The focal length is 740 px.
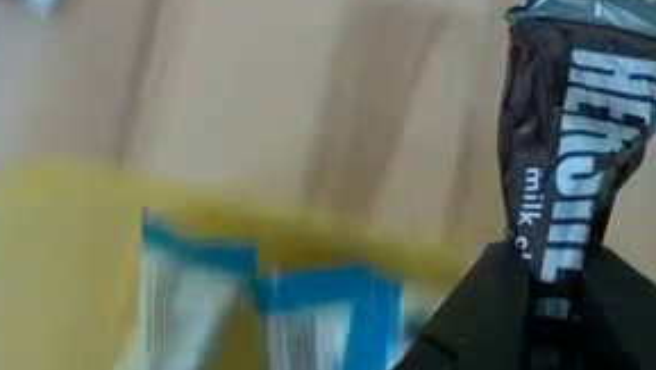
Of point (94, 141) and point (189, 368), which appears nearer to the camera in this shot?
point (189, 368)

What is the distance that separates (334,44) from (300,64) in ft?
0.039

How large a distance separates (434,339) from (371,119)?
0.498 feet

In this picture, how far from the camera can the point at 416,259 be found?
0.220 meters

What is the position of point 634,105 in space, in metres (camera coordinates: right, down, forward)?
(0.040, -0.010, 0.090)

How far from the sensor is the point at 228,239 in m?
0.230

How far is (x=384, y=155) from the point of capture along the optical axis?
223 mm

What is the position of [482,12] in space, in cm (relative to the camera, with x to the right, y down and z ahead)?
(4.7, -5.3, 21.8)

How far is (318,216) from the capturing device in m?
0.226

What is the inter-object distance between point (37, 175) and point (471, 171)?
0.425 ft

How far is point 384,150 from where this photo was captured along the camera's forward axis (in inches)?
8.76

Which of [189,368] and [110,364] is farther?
[110,364]

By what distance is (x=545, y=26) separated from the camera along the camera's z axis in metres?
0.096

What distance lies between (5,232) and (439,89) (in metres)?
0.136

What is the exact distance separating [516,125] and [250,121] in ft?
0.461

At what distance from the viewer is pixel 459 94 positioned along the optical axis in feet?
0.718

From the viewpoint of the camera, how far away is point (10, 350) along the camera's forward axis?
0.792 ft

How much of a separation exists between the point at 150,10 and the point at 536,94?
167 mm

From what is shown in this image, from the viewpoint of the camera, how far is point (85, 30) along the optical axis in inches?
9.43

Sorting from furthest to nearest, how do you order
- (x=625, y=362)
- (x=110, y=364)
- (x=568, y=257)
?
1. (x=110, y=364)
2. (x=568, y=257)
3. (x=625, y=362)

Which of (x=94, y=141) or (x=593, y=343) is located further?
(x=94, y=141)

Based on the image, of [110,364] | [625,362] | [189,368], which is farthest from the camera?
[110,364]

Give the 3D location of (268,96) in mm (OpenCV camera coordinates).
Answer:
(-17, -27, 229)
